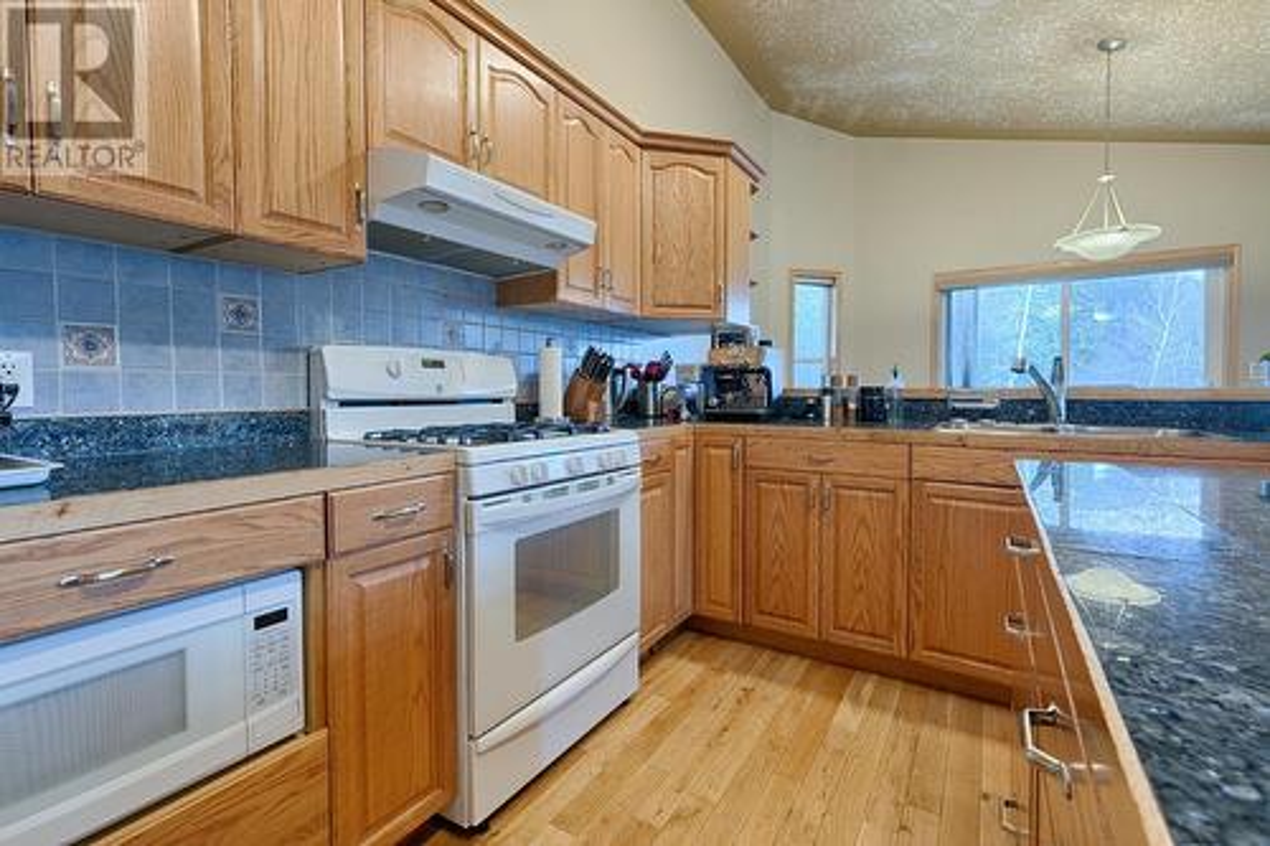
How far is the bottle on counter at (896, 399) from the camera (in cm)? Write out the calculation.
Edges: (895, 364), (895, 427)
Real size ~ 27.2 cm
Size in the image = 427 - 364 = 63 px
Focal length ~ 640 px
Depth = focal length * real size / size in the image = 640 * 27.2 / 63 = 276.3 cm
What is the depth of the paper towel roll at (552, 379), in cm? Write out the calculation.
Edges: (550, 338), (550, 421)
Real size ~ 30.3 cm
Size in the image = 421 - 338 = 83 px
Depth = focal length * real size / size in the image = 640 * 30.3 / 83 = 233.6 cm
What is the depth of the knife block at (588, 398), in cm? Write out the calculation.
Edges: (585, 375), (585, 424)
Real size ~ 19.5 cm
Size in the image = 424 - 375 = 49 px
Depth = focal length * real size / size in the image = 640 * 19.5 / 49 = 254.7 cm
